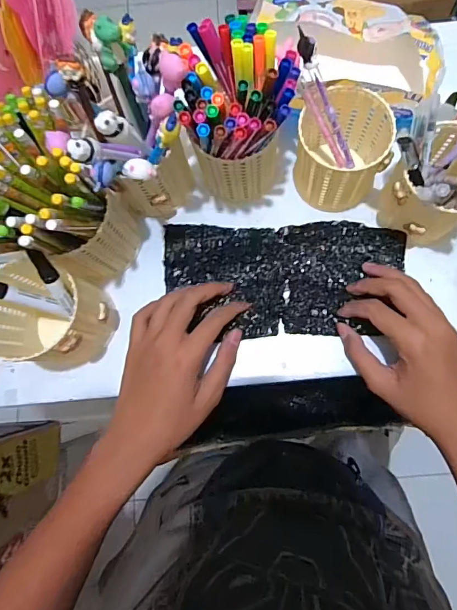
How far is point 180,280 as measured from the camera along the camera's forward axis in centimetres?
43.9

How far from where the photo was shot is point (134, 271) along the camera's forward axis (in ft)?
1.474

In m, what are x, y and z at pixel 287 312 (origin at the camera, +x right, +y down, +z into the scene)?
(0.061, 0.004, 0.423)

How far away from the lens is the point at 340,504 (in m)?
0.460

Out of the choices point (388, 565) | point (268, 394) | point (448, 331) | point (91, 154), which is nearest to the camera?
point (91, 154)

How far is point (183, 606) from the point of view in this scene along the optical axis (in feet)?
1.166

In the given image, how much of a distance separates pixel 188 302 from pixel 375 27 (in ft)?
1.107

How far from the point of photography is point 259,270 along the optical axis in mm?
436

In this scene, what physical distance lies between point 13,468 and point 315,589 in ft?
1.544

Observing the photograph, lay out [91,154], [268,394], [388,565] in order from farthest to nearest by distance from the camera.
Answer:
[268,394] → [388,565] → [91,154]

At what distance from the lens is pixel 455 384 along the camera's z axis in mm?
350

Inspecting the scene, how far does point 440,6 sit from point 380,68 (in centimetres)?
129.4

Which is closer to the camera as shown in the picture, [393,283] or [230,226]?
[393,283]

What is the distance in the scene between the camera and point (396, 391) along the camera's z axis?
1.217 feet

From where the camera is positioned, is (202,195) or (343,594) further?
(202,195)

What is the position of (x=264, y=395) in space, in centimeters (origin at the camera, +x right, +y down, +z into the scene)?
(6.8, 15.6, 78.2)

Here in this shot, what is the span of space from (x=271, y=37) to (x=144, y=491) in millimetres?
609

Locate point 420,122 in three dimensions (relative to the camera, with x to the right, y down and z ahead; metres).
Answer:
(0.160, -0.152, 0.324)

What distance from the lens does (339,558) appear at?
0.413m

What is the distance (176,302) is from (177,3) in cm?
198.1

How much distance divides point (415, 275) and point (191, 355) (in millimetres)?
241

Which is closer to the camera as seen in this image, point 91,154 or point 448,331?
point 91,154

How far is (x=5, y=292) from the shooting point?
0.358 m
